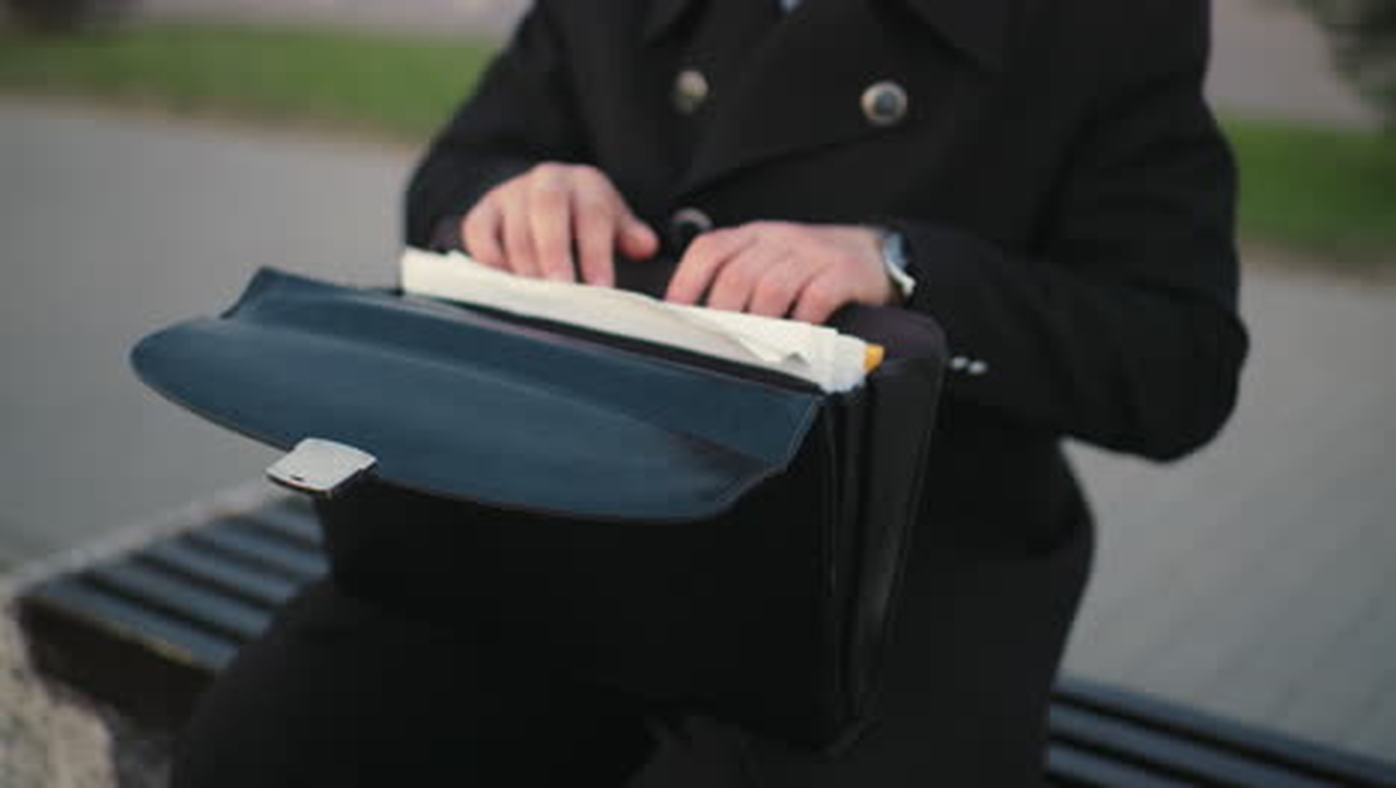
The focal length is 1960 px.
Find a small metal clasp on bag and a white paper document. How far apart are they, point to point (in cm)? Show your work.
Small metal clasp on bag: at (320, 467), depth ≈ 101.2 cm
White paper document: at (651, 320), depth ≈ 111.8 cm
Gap across the image ≈ 18.6 cm
Depth gap = 111.8 − 101.2 = 10.6 cm
Total distance = √(gap across the image² + depth gap²) = √(18.6² + 10.6²) = 21.4 cm
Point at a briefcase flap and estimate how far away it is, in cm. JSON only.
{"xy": [478, 401], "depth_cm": 106.4}
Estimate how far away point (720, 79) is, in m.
1.407
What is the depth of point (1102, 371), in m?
1.283
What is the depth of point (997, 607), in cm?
137.4
